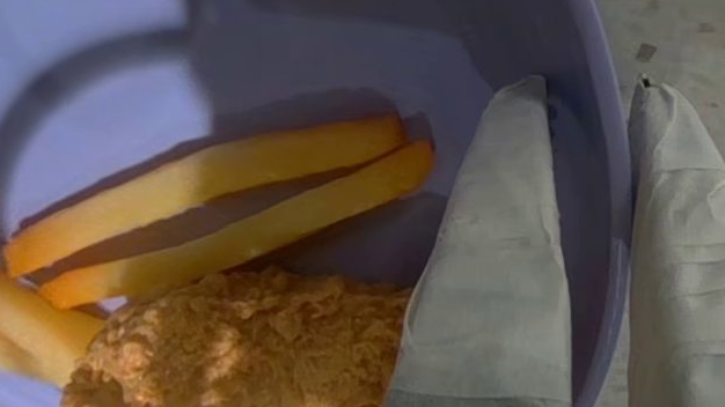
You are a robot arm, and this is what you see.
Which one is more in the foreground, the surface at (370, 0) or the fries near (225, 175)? The surface at (370, 0)
